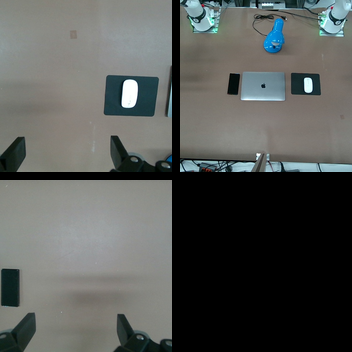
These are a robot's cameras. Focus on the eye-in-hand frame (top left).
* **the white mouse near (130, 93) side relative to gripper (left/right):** right
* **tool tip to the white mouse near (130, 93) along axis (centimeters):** 39.0
